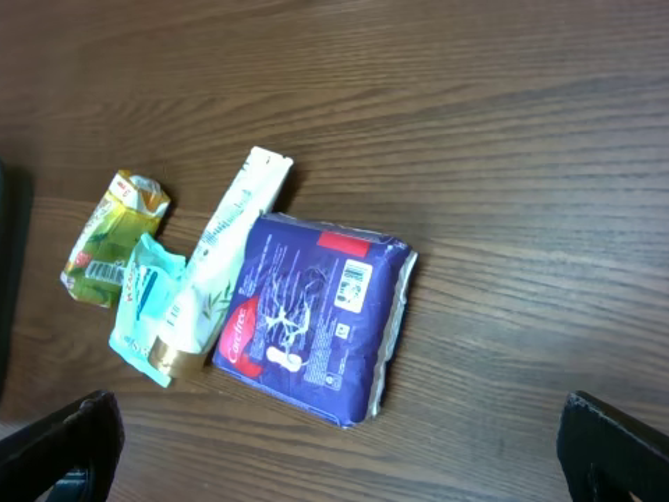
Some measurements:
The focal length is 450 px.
the green packet at (133, 207) longest visible dimension (cm) = 13.4
the purple pack at (315, 313) - width (cm) = 12.3
the teal packet at (154, 272) vs the purple pack at (315, 313) nearer camera = purple pack
the green packet at (133, 207) camera distance (cm) = 43.0
spatial distance the purple pack at (315, 313) to the green packet at (133, 207) (cm) = 23.4
